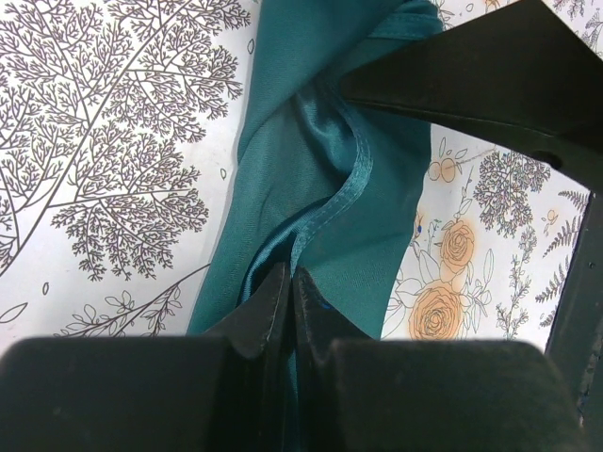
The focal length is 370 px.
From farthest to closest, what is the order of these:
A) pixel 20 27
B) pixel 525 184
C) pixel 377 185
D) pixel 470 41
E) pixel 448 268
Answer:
pixel 525 184 → pixel 448 268 → pixel 377 185 → pixel 470 41 → pixel 20 27

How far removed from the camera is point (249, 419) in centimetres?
5.0

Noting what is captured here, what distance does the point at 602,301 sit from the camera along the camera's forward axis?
282mm

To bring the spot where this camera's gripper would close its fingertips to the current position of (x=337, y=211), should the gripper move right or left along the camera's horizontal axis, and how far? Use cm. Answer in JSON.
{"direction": "right", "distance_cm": 1.9}

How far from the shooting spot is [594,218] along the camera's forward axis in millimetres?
268

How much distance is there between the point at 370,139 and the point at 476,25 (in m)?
0.054

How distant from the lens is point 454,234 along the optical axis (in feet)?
0.660

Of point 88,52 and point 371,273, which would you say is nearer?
point 88,52

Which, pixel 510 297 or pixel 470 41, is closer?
pixel 470 41

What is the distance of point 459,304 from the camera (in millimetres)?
207

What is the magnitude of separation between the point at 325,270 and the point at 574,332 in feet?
0.760

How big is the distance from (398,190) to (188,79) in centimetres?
9.7

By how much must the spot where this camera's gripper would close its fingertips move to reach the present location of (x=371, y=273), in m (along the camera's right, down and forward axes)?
(0.036, 0.002, 0.017)

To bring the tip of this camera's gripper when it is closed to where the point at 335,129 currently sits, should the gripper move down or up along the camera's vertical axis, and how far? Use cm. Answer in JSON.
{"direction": "up", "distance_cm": 5.7}

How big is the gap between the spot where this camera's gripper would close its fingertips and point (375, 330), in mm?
56

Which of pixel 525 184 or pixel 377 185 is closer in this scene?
pixel 377 185

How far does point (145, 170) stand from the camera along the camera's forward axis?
129 millimetres

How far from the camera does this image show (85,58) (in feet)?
0.386

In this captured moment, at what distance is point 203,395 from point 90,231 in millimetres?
111

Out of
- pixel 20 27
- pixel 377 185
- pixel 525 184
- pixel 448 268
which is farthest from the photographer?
pixel 525 184

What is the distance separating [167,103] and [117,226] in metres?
0.047

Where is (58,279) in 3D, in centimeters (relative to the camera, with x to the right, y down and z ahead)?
(-7.7, 1.6, 11.9)

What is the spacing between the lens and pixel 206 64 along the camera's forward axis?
13.5 cm

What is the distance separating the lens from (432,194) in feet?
0.628

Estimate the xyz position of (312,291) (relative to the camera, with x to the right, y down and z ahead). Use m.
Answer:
(0.005, 0.019, 0.111)

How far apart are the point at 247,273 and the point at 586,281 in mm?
270

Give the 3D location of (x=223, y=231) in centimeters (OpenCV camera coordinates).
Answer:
(-2.7, 0.1, 14.0)
